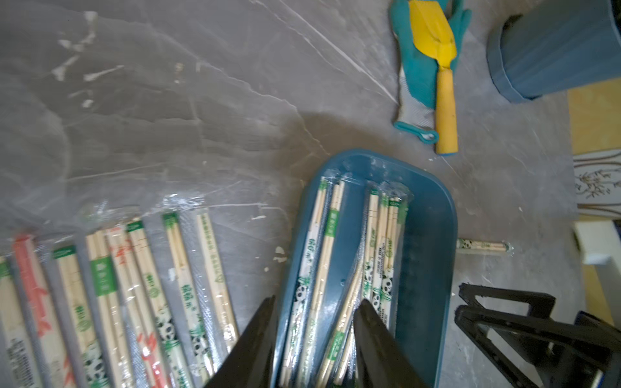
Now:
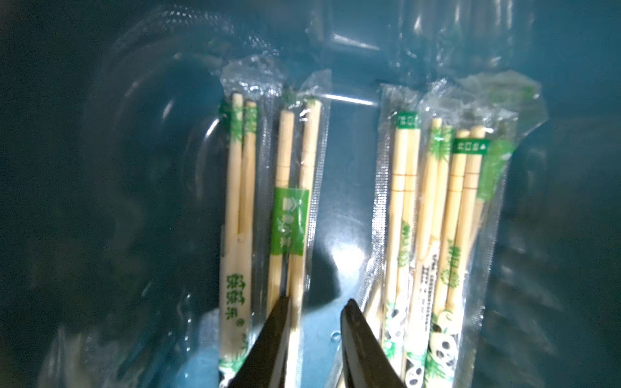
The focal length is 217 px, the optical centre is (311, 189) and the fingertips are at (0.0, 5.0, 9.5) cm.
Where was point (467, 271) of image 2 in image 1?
[395, 251]
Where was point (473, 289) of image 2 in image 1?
[397, 260]
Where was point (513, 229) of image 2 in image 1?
[413, 238]
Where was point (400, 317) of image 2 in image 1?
[370, 269]
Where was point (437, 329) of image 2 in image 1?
[384, 277]
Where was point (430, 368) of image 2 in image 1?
[382, 296]
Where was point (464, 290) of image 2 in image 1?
[394, 260]
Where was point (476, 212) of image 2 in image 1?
[397, 228]
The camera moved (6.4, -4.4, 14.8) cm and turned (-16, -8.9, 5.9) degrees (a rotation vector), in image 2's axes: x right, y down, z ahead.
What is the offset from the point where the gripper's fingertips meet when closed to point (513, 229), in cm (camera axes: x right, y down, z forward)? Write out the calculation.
In image 1: (413, 238)
Lens distortion: small
With the camera's turn undone = (413, 238) rotated by (16, 8.9, -5.9) degrees = (457, 165)
Disparity in y = 165 - 229 = -64 px
Pixels from centre = 165 - 189 = -24 px
Depth = (focal length · move down - pixels from centre · move ahead) / disparity = (217 · (-4.4) - (-24) · 14.8) / (-64) = (-954.8 - (-355.2)) / (-64) = -599.6 / (-64) = 9.4 cm
Right of the camera = (x - centre x) · depth / focal length = (513 - 311) · 9.4 / 217 = 8.8 cm
Down from the camera = (y - centre y) · depth / focal length = (229 - 189) · 9.4 / 217 = 1.7 cm
From the fingertips = (right, down, depth) - fingertips = (8.8, 1.7, 9.4) - (0.0, 5.0, 9.5) = (8.8, -3.3, -0.1) cm
Is that point where the fingertips would close? no
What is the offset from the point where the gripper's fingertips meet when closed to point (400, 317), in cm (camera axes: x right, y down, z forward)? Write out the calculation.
In image 1: (370, 269)
Lens distortion: small
With the camera's turn undone = (370, 269) rotated by (16, 8.9, -5.9) degrees = (409, 200)
Disparity in y = 200 - 317 = -117 px
Pixels from centre = 200 - 189 = 11 px
Depth = (focal length · move down - pixels from centre · move ahead) / disparity = (217 · (-4.4) - 11 · 14.8) / (-117) = (-954.8 - 162.8) / (-117) = -1117.6 / (-117) = 9.6 cm
Right of the camera ≈ 3.9 cm
Down from the camera ≈ 5.3 cm
From the fingertips = (right, down, depth) - fingertips = (3.9, 5.3, 9.6) - (0.0, 5.0, 9.5) = (3.9, 0.3, 0.1) cm
Is that point where the fingertips would close? maybe
